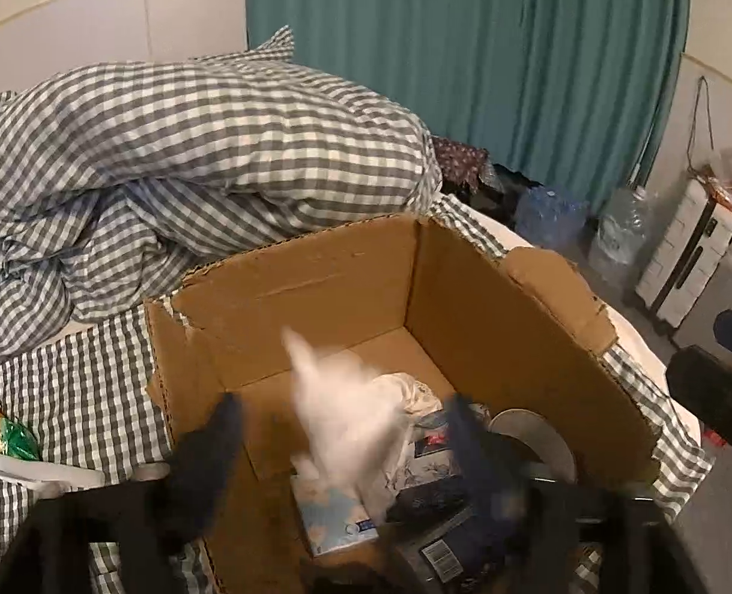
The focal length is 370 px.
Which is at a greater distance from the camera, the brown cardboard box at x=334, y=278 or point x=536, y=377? the brown cardboard box at x=334, y=278
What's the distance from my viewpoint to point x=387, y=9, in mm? 1244 millimetres
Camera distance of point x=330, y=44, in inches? 48.6 inches
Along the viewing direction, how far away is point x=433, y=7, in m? 1.326 metres
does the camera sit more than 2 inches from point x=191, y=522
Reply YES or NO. YES
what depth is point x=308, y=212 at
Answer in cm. 32.0 centimetres
